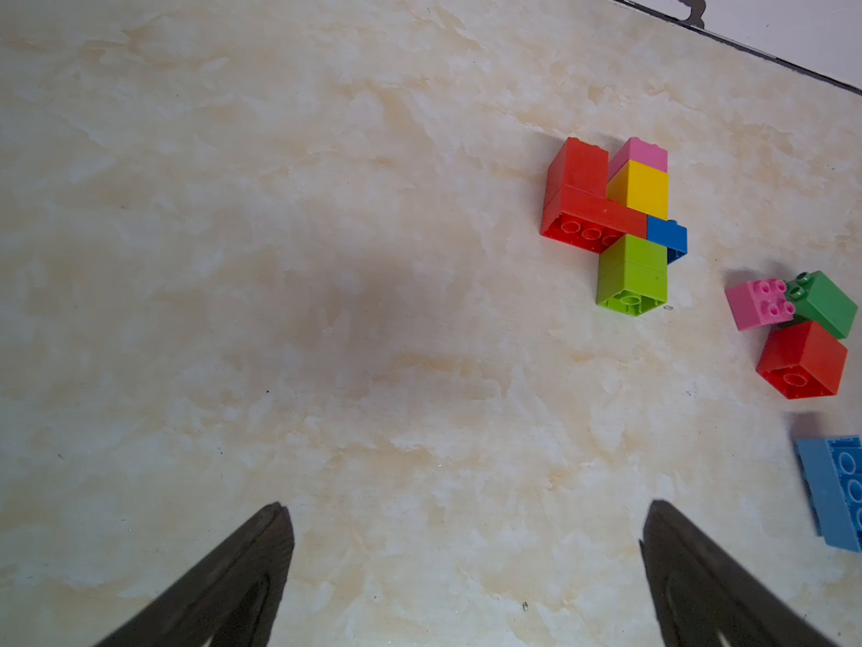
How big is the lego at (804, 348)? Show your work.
Real span ≈ 5.5 cm
Edges: (792, 399), (812, 321)
Span in pixels = √((812 - 792)² + (399 - 321)²) = 81 px
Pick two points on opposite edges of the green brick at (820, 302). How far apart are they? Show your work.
Real span ≈ 5.4 cm
Edges: (786, 294), (856, 312)
Span in pixels = √((856 - 786)² + (312 - 294)²) = 72 px
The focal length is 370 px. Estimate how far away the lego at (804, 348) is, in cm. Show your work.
Depth = focal length × real span / span in pixels = 370 × 5.5 / 81 = 25.1 cm
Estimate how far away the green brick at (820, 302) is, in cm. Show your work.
Depth = focal length × real span / span in pixels = 370 × 5.4 / 72 = 27.8 cm
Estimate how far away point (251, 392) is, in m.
0.20
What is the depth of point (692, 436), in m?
0.25
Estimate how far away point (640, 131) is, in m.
0.32
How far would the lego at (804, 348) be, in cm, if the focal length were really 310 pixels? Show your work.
Depth = focal length × real span / span in pixels = 310 × 5.5 / 81 = 21.0 cm
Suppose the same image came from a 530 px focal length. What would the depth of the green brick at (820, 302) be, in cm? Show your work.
Depth = focal length × real span / span in pixels = 530 × 5.4 / 72 = 39.8 cm
